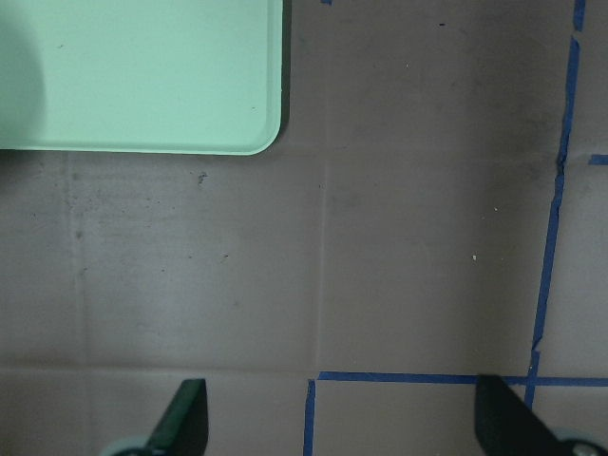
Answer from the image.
> From this vantage point, how far off is the rectangular mint-green tray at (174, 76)?
0.413 meters.
> Relative to the TCP, is the rectangular mint-green tray off to the right? Reply YES or NO.
NO.
> In the eye-in-hand camera, how far vertically is the rectangular mint-green tray from the gripper's approach line?
Up 0.174 meters.
